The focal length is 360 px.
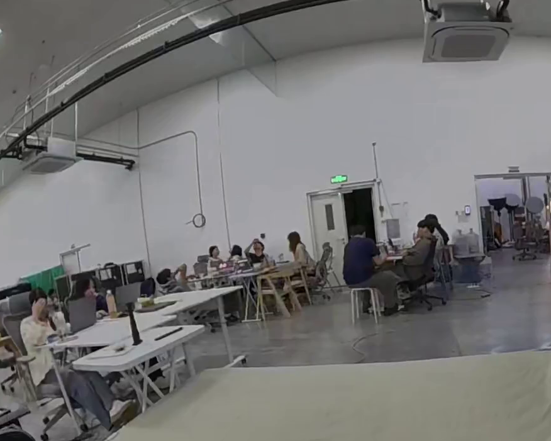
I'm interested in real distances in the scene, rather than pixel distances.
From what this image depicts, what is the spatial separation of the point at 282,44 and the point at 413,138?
3369mm

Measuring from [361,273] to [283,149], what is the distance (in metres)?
4.349

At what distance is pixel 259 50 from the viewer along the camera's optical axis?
7047 millimetres

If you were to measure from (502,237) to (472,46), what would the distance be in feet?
14.655

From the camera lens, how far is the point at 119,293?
2.877 metres

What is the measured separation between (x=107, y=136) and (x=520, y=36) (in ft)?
34.196

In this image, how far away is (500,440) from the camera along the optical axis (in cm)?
68.1

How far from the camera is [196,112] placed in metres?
8.532

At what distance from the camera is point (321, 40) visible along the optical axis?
701.6 cm

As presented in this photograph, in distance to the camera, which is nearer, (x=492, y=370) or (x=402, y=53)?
(x=492, y=370)

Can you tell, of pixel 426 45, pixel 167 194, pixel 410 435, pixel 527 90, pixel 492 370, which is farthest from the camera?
pixel 167 194

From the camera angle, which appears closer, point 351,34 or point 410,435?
point 410,435

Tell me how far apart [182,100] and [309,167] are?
3.786 m

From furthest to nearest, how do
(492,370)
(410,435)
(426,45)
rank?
(426,45), (492,370), (410,435)

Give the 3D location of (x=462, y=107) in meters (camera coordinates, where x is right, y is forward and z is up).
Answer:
(3.506, 6.356, 2.452)

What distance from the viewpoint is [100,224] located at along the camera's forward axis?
9.677 meters

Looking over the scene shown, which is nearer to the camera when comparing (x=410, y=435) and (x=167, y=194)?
(x=410, y=435)

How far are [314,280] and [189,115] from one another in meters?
5.183

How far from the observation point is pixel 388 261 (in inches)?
170.45

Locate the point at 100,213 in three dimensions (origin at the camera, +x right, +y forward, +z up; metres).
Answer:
(-4.983, 9.693, 0.421)

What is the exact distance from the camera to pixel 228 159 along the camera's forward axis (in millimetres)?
8168

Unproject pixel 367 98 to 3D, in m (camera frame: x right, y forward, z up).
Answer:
(1.709, 7.058, 2.561)

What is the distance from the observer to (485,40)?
3.430m
